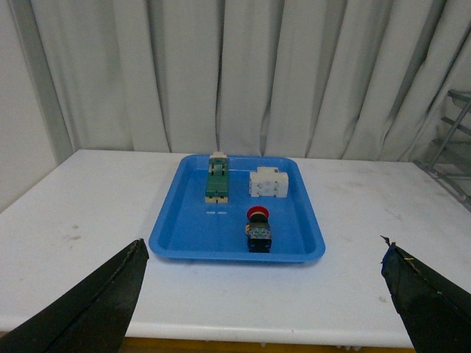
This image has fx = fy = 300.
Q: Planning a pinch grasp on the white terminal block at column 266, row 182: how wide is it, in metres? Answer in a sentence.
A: The real width of the white terminal block at column 266, row 182 is roughly 0.075 m.
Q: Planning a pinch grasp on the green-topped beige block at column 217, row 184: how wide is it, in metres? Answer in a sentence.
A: The real width of the green-topped beige block at column 217, row 184 is roughly 0.043 m.
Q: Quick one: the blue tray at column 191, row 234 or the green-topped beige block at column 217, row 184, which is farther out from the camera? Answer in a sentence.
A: Of the green-topped beige block at column 217, row 184 and the blue tray at column 191, row 234, the camera is farther from the green-topped beige block.
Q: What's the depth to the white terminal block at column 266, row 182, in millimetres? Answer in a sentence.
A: The white terminal block at column 266, row 182 has a depth from the camera of 577 mm.
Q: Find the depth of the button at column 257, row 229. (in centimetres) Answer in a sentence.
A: The z-distance from the camera to the button at column 257, row 229 is 45.8 cm.
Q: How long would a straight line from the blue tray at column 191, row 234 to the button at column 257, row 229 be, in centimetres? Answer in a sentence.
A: The blue tray at column 191, row 234 and the button at column 257, row 229 sit about 11.4 cm from each other.
